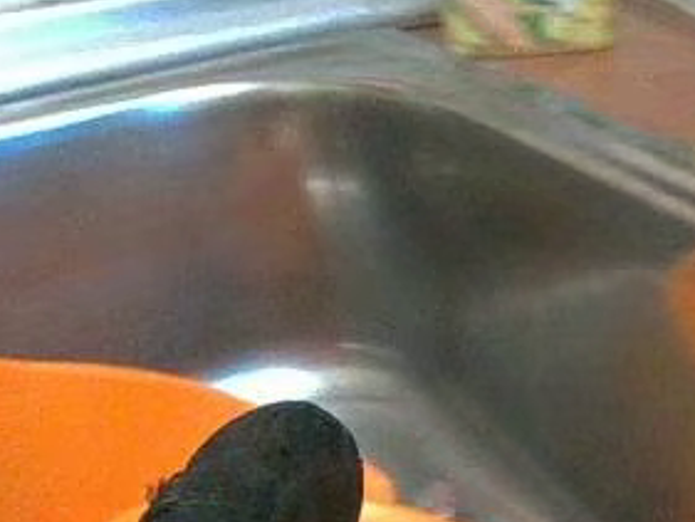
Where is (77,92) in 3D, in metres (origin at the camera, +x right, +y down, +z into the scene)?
(-0.105, -0.065, 0.430)

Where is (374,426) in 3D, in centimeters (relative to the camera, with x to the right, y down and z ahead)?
(1.2, 7.1, 42.1)

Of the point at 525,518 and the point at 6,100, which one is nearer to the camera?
the point at 525,518

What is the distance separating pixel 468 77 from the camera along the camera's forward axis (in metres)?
0.401

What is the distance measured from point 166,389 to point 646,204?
0.176m

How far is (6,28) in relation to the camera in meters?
0.466

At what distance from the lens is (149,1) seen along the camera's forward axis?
18.99 inches

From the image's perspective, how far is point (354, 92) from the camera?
40.7 cm

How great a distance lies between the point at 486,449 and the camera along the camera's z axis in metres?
0.393

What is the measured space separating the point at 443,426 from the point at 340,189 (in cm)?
10.6

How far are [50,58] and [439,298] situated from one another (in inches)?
7.59

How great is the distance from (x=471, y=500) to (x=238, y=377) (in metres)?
0.120

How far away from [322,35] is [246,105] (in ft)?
0.249

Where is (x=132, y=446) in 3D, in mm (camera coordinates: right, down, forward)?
(-72, 64, 350)

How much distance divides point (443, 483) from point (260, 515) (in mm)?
323

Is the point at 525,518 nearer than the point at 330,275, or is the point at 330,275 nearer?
the point at 525,518

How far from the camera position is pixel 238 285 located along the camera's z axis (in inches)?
17.17

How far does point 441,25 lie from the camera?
0.491 m

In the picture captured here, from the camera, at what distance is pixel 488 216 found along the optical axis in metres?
0.367

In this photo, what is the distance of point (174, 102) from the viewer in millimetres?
418

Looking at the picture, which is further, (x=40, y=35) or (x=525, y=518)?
(x=40, y=35)
